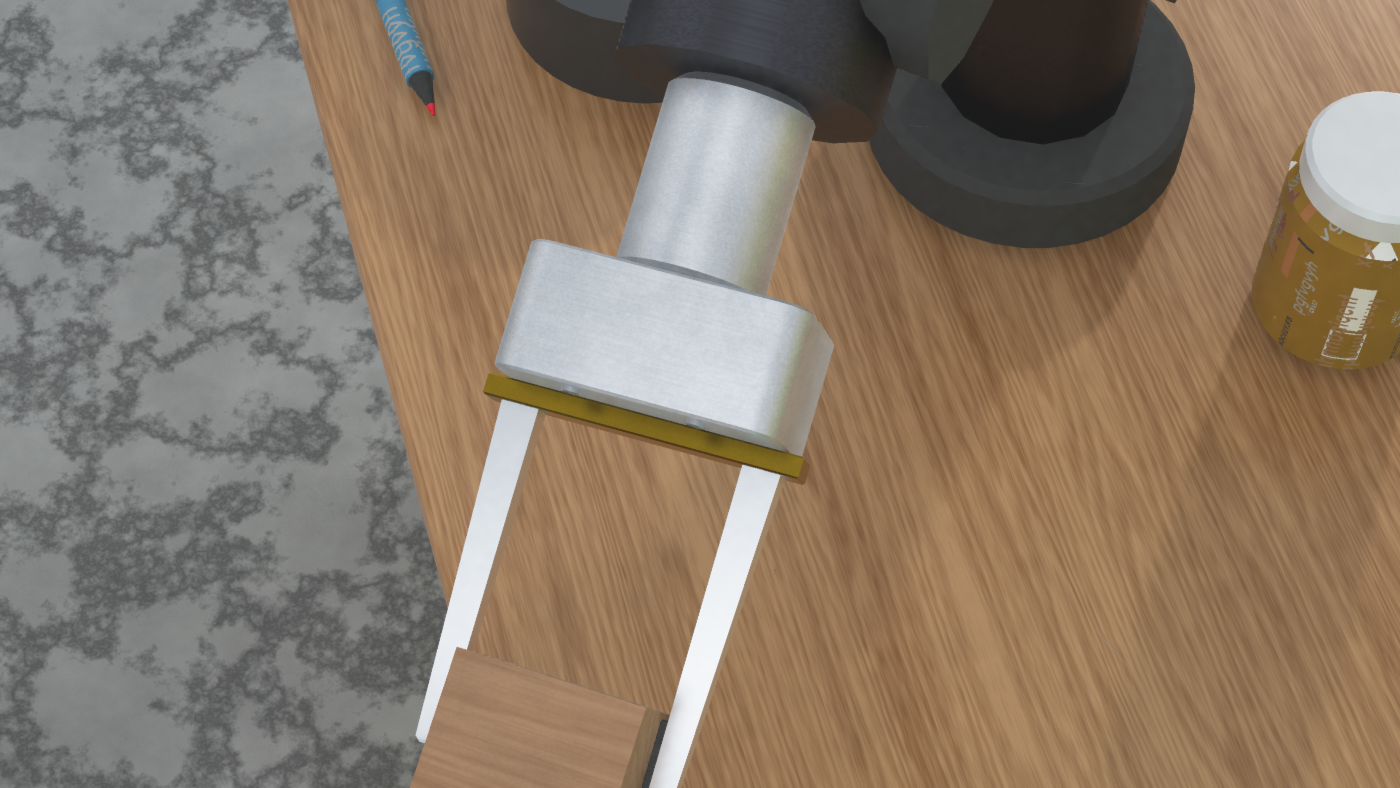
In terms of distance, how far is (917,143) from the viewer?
1.01 meters

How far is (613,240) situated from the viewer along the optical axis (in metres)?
1.03

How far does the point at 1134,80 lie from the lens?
40.58 inches

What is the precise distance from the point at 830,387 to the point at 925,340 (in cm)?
4.2

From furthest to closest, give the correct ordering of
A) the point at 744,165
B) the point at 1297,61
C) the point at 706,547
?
the point at 1297,61 → the point at 706,547 → the point at 744,165

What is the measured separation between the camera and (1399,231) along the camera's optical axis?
926 millimetres

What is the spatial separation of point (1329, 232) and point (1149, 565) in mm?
134

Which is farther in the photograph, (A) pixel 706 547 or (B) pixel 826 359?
(A) pixel 706 547

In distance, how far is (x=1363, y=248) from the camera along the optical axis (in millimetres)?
936

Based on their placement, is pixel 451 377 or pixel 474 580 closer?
pixel 474 580

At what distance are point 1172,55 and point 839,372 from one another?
18.5 centimetres

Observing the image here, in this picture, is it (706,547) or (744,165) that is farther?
(706,547)

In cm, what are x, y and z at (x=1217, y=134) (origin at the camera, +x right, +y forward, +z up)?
(20.6, 106.2, 10.3)

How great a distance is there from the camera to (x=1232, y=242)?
3.389 ft

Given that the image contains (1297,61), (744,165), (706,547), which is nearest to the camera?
(744,165)

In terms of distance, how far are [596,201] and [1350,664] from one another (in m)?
0.33

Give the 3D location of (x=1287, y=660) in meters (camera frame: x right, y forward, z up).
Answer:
(0.206, 0.935, -0.093)

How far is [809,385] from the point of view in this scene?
69.8cm

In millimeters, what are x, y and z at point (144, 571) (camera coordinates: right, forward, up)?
(-350, 1686, -112)

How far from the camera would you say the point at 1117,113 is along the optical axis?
1.02 m

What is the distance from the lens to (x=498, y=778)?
0.67m

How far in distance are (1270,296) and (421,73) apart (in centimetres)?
34.2

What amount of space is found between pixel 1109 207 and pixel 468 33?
0.27m
